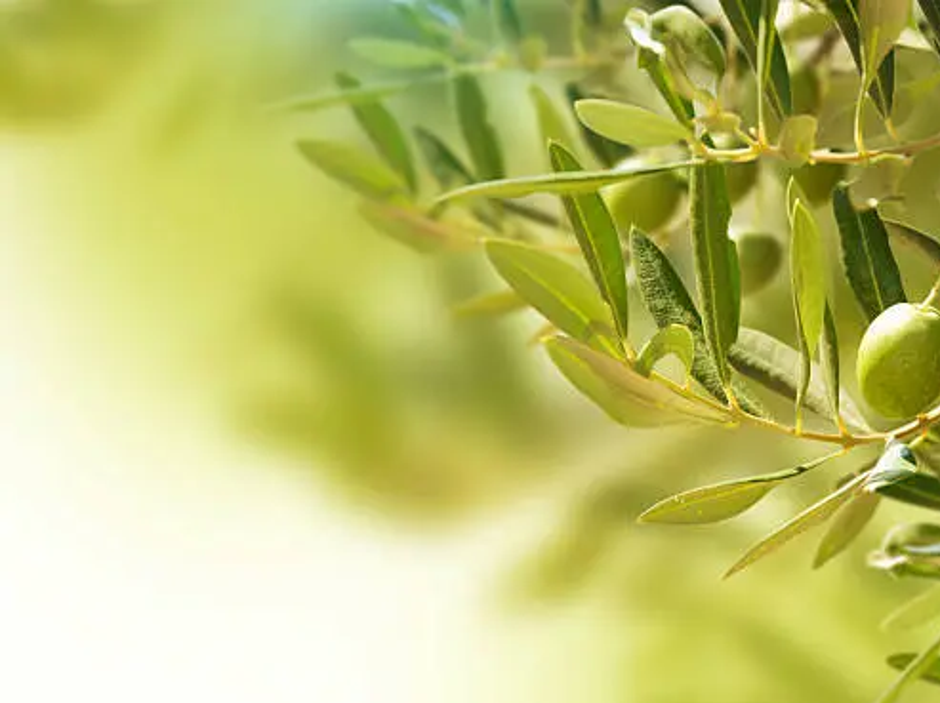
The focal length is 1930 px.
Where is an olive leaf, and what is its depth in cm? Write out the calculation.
Location: (715, 261)
Edge pixels: (704, 164), (727, 380)
Size in the image = √((727 - 704)² + (380 - 164)²) = 217 px
Physical size ≈ 4.1 cm
Distance = focal length · physical size / size in the image = 1930 · 4.1 / 217 = 36.5 cm
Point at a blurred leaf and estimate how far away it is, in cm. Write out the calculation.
Location: (557, 181)
Edge pixels: (439, 197), (694, 162)
Size in the image = √((694 - 439)² + (197 - 162)²) = 257 px
Physical size ≈ 4.5 cm
Distance = focal length · physical size / size in the image = 1930 · 4.5 / 257 = 33.8 cm
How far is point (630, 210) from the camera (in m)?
0.460
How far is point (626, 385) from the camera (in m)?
0.373
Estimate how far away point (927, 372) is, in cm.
34.0
